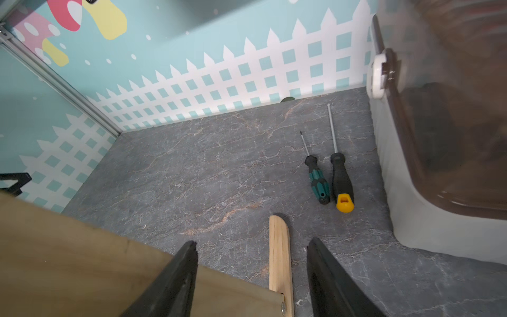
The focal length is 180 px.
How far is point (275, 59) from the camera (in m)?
0.46
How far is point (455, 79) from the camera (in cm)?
11.5
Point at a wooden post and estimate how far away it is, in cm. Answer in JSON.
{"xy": [280, 266], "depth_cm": 25.0}
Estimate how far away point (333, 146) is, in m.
0.35
